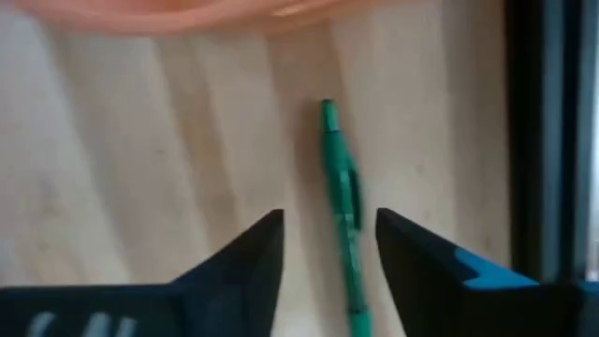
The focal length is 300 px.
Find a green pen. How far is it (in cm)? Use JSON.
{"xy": [342, 215], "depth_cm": 13.9}
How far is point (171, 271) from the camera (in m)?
0.15
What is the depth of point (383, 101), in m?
0.13
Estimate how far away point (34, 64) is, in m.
0.12
